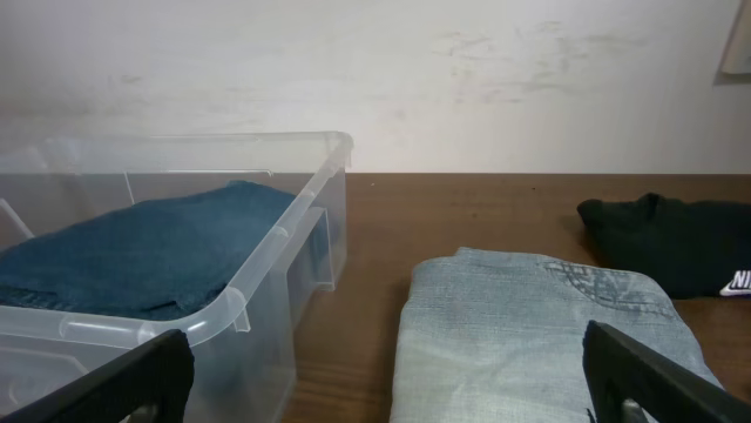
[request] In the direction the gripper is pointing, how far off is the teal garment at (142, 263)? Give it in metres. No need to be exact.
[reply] 0.21 metres
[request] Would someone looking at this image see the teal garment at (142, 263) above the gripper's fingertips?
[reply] yes
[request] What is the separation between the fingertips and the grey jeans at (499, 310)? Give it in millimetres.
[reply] 202 millimetres
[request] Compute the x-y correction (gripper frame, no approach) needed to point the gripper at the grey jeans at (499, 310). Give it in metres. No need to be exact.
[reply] right by 0.09 metres; down by 0.11 metres
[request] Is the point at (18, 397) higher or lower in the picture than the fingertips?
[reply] lower
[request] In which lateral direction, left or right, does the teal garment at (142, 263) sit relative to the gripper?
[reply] left
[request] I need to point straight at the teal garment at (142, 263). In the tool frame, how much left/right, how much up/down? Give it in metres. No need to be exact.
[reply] left by 0.21 metres; down by 0.11 metres
